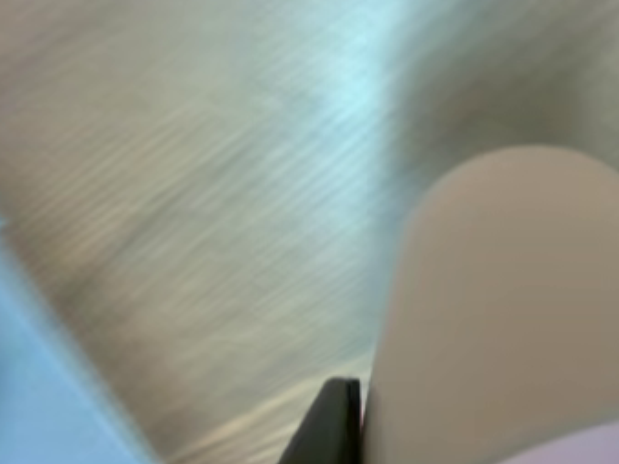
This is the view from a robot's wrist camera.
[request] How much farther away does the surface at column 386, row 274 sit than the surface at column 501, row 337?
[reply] 214 millimetres
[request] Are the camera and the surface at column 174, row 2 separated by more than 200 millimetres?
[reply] Yep
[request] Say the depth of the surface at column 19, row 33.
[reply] 293 millimetres
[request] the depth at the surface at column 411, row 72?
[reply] 260 millimetres
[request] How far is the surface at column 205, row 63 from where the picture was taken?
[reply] 278 millimetres
